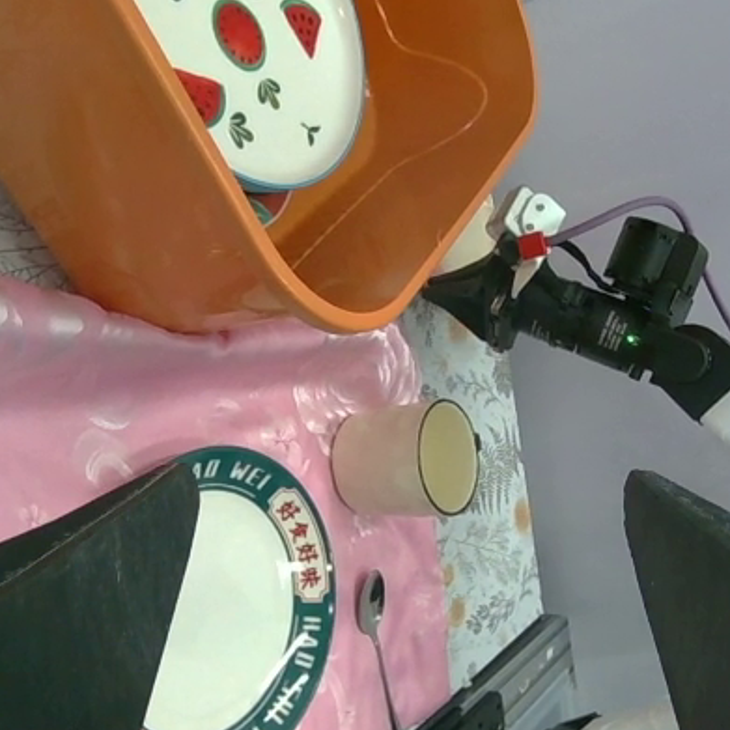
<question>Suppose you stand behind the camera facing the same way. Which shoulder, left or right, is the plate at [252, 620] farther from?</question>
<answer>Right.</answer>
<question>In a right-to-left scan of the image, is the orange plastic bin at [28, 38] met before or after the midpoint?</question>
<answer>After.</answer>
